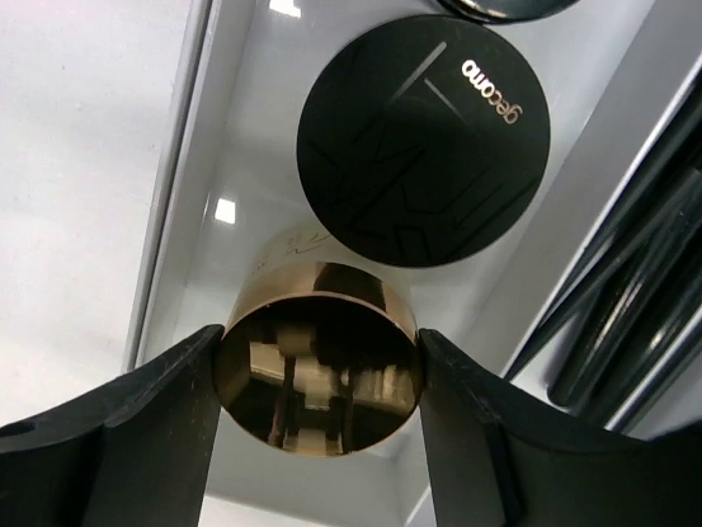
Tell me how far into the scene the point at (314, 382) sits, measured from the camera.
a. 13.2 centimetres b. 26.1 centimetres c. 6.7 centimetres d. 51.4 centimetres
a. 13.2 centimetres
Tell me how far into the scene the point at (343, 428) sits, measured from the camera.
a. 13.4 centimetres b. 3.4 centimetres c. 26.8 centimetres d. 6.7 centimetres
a. 13.4 centimetres
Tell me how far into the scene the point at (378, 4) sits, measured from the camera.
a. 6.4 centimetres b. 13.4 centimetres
b. 13.4 centimetres
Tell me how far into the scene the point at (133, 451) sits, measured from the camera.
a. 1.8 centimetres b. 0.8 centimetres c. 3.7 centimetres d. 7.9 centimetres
d. 7.9 centimetres
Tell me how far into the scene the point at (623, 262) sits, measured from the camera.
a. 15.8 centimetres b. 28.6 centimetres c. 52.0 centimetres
a. 15.8 centimetres
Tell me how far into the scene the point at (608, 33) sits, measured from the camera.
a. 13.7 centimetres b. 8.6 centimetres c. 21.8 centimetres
a. 13.7 centimetres
